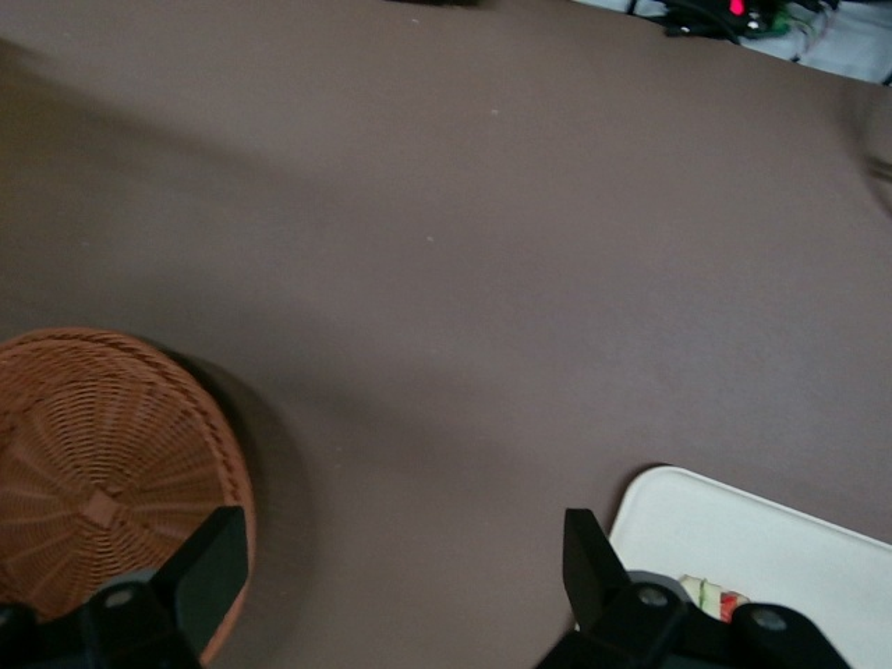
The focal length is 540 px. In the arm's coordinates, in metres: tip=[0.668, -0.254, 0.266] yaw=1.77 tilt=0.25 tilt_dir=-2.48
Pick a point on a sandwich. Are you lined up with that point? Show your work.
Sandwich: pixel (712, 595)
Going straight down, the gripper lands at: (470, 427)
Gap right in the picture: about 0.177 m
Gap up in the picture: about -0.123 m
Picture right, in the arm's axes = (cos(yaw), sin(yaw)) = (cos(1.77), sin(1.77)) = (-0.198, 0.980)
Picture up, in the arm's axes = (-sin(yaw), cos(yaw)) = (-0.980, -0.198)
Move = gap right * picture right + gap up * picture up = 0.177 * (-0.198, 0.980) + (-0.123) * (-0.980, -0.198) = (0.085, 0.198) m
New position = tip + move = (0.668, -0.254) + (0.085, 0.198) = (0.753, -0.056) m
Distance to move = sqrt(0.085^2 + 0.198^2) = 0.215 m
Lined up (within 0.02 m)? 0.215 >= 0.02, so no
